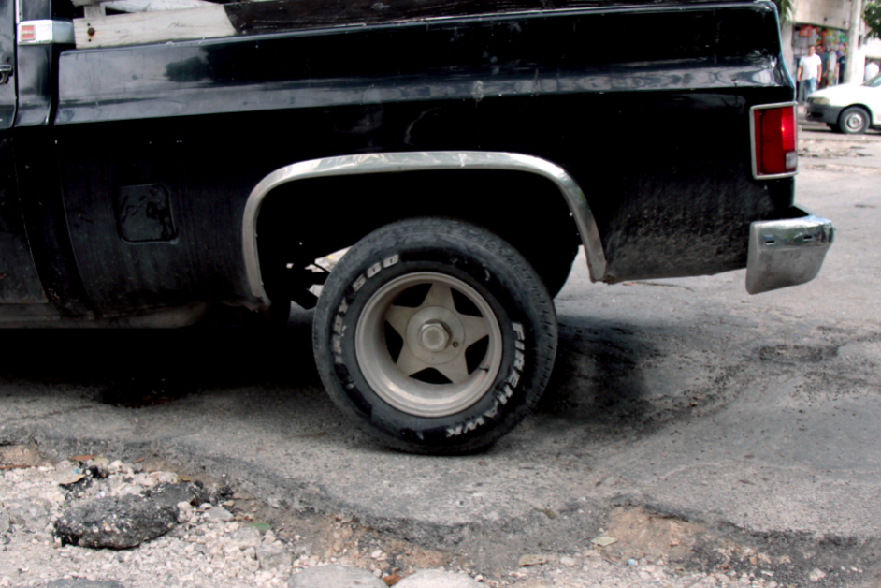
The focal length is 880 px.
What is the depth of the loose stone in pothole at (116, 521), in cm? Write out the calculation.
Edges: (55, 528), (176, 517)
Physical size ~ 36.0 cm
Apparent size = sqrt((176 - 55)**2 + (528 - 517)**2) = 121 px
Depth = focal length * physical size / apparent size = 880 * 36.0 / 121 = 261.8 cm
